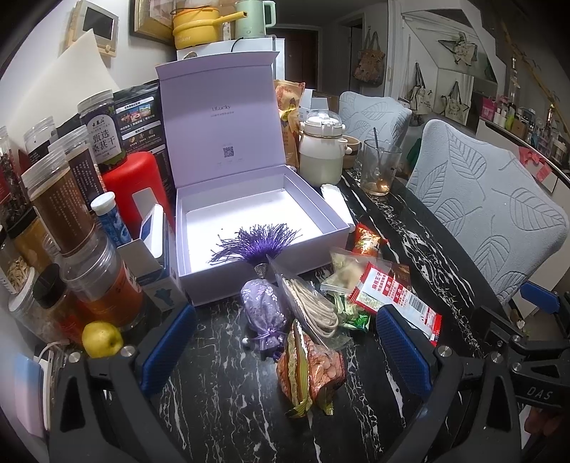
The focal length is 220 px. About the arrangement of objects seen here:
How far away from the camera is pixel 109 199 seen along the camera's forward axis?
7.29 inches

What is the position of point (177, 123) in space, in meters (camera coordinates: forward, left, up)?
(0.323, 0.195, 0.215)

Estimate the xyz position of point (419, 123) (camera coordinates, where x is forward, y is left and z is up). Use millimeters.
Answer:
(1626, -1336, 1167)

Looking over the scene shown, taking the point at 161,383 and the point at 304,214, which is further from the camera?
the point at 304,214

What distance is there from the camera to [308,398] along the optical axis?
0.413 feet

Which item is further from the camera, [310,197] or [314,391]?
[310,197]

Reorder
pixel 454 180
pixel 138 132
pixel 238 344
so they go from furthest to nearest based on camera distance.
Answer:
pixel 454 180, pixel 138 132, pixel 238 344

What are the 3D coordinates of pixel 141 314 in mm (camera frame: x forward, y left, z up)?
(231, 187, -97)

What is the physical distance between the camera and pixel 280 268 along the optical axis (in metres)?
0.235

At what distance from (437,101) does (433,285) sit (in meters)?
2.386

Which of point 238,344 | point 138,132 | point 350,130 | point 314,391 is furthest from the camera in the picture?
point 350,130

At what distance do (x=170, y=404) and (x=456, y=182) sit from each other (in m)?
0.656

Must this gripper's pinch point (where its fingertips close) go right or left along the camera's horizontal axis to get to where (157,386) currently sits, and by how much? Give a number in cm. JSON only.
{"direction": "left", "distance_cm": 4.7}

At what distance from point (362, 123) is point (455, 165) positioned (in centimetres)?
45.3

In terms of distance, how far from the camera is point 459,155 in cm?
37.0

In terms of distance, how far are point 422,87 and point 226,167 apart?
2.165m

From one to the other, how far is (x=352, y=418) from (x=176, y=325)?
194 mm

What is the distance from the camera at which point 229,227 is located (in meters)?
0.366

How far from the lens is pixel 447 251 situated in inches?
12.76

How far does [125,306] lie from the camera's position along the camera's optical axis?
0.205 metres

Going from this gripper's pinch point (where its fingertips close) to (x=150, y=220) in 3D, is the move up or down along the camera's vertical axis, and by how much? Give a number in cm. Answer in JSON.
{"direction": "up", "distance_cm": 6.1}

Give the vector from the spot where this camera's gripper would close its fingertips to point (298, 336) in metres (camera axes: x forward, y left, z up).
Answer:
(0.038, -0.012, -0.044)

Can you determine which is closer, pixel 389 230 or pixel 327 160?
pixel 389 230

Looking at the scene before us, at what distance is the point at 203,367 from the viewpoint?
0.648ft

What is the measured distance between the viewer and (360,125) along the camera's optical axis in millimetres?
735

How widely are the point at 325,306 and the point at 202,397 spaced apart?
163mm

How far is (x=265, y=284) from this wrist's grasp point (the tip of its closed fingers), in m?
0.102
